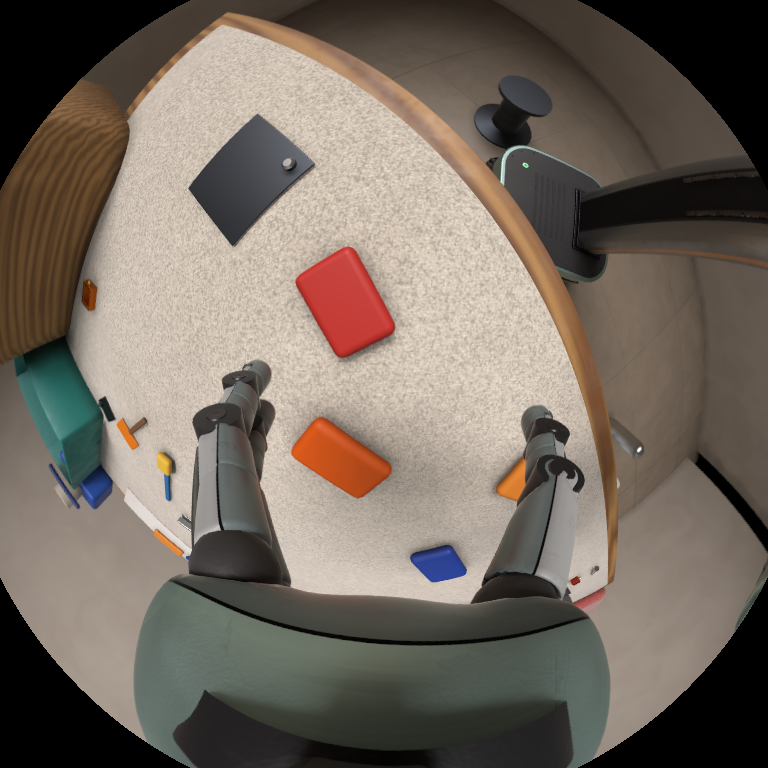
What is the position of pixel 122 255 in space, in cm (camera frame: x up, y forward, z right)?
(21.1, 23.0, -43.0)

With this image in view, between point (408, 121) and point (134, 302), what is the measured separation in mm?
459

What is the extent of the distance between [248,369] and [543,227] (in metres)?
0.875

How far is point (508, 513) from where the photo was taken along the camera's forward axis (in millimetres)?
364

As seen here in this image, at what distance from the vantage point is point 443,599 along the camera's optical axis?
52.1 centimetres

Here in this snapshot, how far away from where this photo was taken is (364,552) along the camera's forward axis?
0.426 metres

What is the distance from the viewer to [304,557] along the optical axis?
1.501 feet

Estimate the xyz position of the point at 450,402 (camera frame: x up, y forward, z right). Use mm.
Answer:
(-21, 291, 76)

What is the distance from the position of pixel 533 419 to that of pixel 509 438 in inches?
8.68

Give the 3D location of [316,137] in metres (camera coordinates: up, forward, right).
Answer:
(0.265, 0.182, -0.073)

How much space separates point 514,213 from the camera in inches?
8.25

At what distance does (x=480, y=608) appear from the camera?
1.14 inches

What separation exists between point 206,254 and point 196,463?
0.301 meters

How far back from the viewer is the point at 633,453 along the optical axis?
2.672 ft

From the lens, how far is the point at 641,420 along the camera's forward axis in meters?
1.079

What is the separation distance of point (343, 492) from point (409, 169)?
0.418 meters

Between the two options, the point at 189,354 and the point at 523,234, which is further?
the point at 189,354

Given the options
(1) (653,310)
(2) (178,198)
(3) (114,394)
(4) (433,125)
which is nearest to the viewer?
(4) (433,125)

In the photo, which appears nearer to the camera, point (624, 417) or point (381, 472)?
point (381, 472)

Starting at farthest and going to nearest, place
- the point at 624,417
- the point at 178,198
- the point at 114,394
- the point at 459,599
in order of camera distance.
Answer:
1. the point at 624,417
2. the point at 459,599
3. the point at 114,394
4. the point at 178,198

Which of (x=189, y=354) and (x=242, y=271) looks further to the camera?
(x=189, y=354)

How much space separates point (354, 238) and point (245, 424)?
21.8 cm

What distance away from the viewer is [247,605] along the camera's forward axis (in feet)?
0.074
